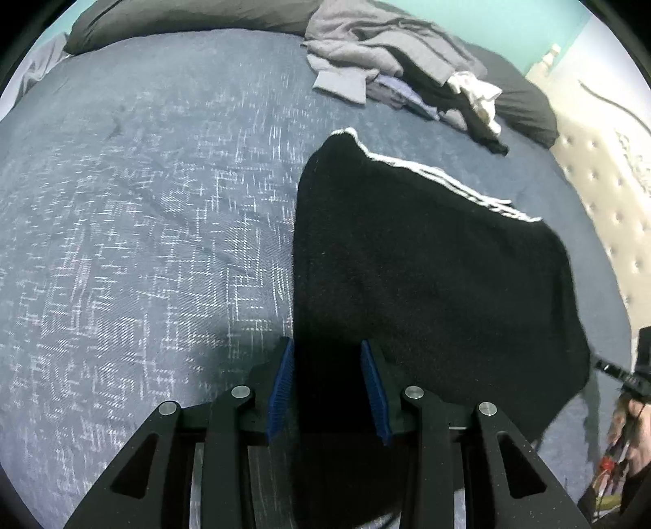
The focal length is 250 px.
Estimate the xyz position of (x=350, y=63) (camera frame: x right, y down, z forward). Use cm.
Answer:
(4.0, -37.3, 31.5)

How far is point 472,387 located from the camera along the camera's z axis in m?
0.149

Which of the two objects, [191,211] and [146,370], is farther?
[191,211]

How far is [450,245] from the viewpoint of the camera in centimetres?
19.5

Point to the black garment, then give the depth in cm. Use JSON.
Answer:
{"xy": [427, 265], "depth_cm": 17.7}

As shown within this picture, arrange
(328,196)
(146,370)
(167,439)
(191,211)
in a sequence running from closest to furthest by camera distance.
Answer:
(167,439)
(146,370)
(191,211)
(328,196)

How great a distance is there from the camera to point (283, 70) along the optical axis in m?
0.273

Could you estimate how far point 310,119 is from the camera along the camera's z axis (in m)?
0.233

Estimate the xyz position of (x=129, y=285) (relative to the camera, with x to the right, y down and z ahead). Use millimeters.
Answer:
(-120, 4, 117)

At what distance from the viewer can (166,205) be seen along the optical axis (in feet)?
0.470

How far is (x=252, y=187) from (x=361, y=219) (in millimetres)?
84

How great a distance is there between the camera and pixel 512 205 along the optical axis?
0.326 m

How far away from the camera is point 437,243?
190mm

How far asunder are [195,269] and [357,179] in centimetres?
13.6

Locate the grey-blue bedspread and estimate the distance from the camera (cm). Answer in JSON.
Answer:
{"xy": [143, 204], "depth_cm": 13.8}

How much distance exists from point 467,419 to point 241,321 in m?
0.120

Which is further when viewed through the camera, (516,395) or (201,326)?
(516,395)

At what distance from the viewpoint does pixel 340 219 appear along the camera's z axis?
17.0 centimetres

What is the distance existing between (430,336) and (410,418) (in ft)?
0.326
